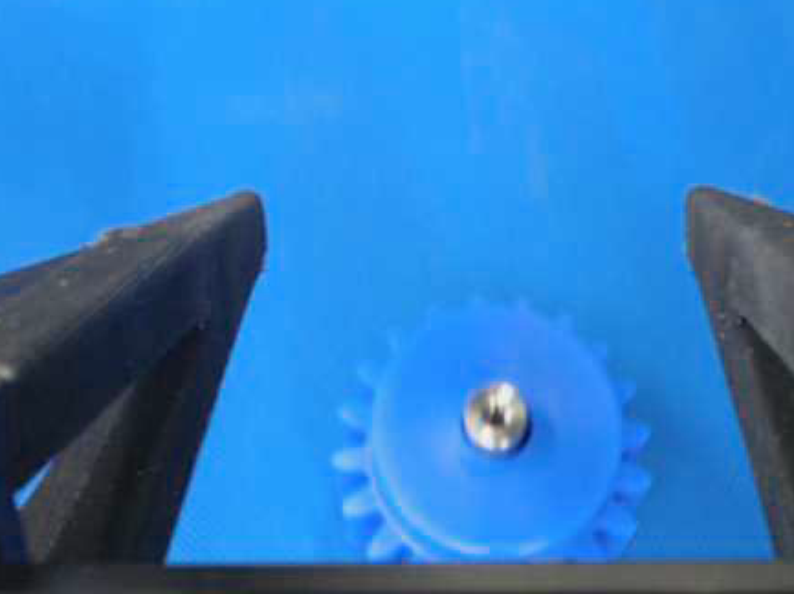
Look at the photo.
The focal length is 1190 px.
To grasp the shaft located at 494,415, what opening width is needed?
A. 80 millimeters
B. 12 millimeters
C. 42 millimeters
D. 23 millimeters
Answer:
B
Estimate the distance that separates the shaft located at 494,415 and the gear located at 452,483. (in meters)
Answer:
0.015 meters
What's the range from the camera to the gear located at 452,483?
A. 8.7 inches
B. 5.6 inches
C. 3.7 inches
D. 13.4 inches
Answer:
A
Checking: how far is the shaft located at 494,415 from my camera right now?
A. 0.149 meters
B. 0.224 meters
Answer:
B
